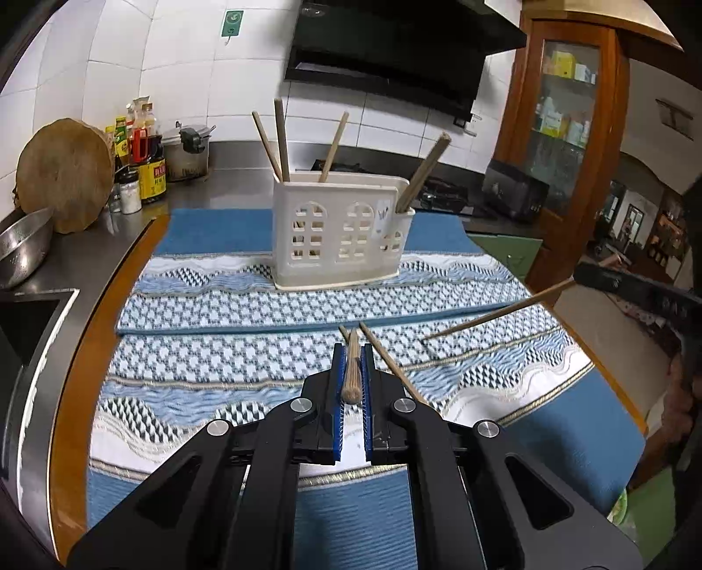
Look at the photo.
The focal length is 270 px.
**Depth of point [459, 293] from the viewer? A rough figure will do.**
The camera is 41 centimetres from point [459, 293].

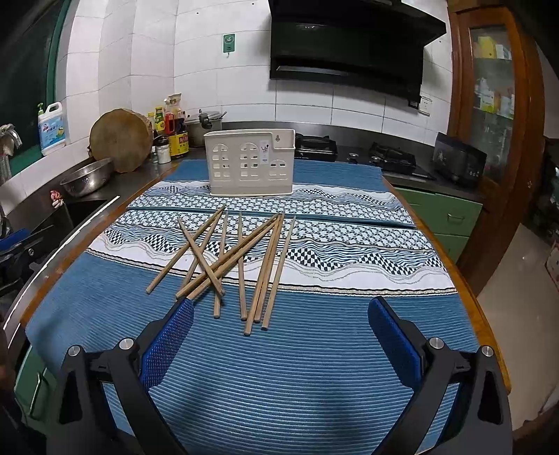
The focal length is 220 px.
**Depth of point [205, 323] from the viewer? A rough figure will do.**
The camera is 22 centimetres from point [205, 323].

